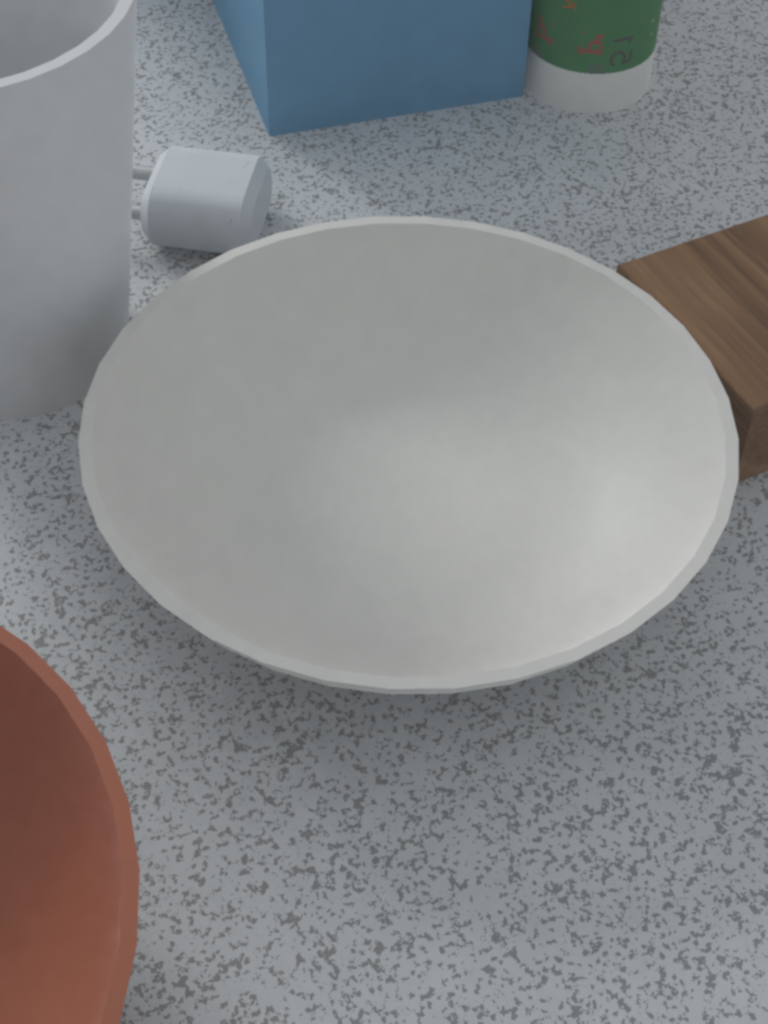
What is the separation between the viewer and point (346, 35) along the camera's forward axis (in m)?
0.494

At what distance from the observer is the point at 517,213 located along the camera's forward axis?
48.9 cm

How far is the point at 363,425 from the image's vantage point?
0.421m

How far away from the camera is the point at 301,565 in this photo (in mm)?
389

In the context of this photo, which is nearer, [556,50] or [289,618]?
[289,618]

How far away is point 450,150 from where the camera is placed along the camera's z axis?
1.672ft

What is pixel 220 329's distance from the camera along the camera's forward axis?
16.51 inches

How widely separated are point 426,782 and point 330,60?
0.822 ft

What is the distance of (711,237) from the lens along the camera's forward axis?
1.437 feet

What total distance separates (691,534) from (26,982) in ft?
0.575

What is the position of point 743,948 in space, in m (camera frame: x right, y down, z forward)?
(0.074, 0.090, 0.328)

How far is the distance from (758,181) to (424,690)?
9.74 inches

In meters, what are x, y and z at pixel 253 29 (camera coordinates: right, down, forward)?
(-0.041, -0.153, 0.502)

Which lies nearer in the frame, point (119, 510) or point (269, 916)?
point (269, 916)

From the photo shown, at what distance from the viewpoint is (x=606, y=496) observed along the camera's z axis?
40.0 cm

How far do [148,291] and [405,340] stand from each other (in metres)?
0.081
